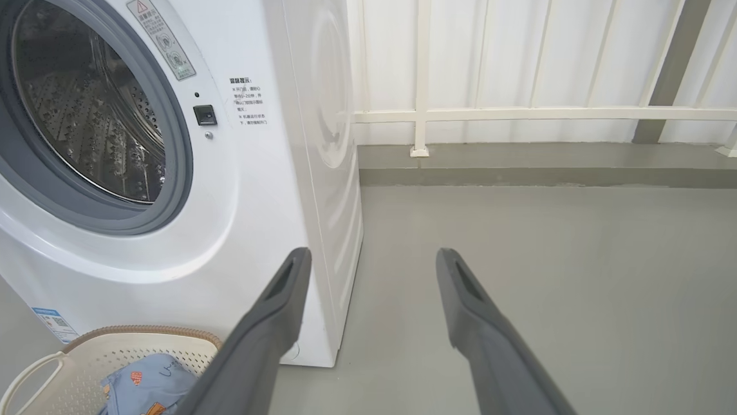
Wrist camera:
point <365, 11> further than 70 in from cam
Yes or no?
no

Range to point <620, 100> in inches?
42.4 in

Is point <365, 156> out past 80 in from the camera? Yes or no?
no

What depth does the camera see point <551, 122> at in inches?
46.7 in

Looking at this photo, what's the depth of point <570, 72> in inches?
40.5 in

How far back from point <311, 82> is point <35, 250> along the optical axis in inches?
2.6 in

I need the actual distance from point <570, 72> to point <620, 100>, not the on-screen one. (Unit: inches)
8.8 in

